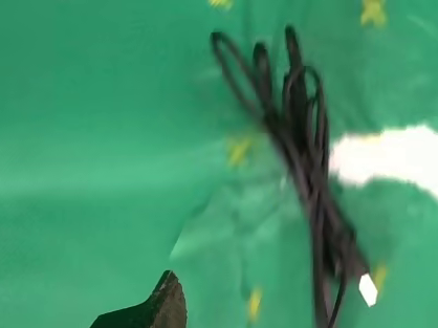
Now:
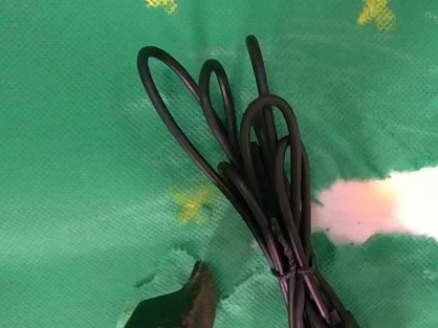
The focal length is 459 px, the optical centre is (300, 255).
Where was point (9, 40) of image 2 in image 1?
[110, 26]
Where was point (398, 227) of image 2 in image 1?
[389, 173]
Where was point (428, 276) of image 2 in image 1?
[410, 211]
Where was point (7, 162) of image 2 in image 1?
[101, 116]
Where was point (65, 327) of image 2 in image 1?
[135, 246]
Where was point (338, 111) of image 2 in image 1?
[346, 84]
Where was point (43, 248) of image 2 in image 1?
[123, 183]
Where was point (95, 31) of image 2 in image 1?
[172, 21]
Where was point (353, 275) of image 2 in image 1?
[356, 208]
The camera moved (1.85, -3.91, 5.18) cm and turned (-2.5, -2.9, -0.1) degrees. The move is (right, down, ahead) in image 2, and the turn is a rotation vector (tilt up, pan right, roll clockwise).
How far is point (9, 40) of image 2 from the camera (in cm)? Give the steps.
In image 1: (110, 26)
Lens distortion: small
Without the rotation = (110, 26) rotated by (2.5, 2.9, 0.1) degrees = (133, 5)
Shift in x = 133 - 9 = 124 px
Pixels from centre = 133 - 300 = -167 px
Depth = (focal length * move right - pixels from centre * move ahead) / shift = (459 * 1.85 - (-167) * 5.18) / 124 = (849.15 - (-865.06)) / 124 = 1714.21 / 124 = 13.8 cm
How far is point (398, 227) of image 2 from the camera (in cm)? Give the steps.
In image 1: (389, 173)
Lens distortion: small
Without the rotation = (389, 173) rotated by (2.5, 2.9, 0.1) degrees = (414, 151)
Shift in y = 151 - 227 = -76 px
Pixels from centre = 151 - 255 = -104 px
Depth = (focal length * move down - pixels from centre * move ahead) / shift = (459 * (-3.91) - (-104) * 5.18) / (-76) = (-1794.69 - (-538.72)) / (-76) = -1255.97 / (-76) = 16.5 cm
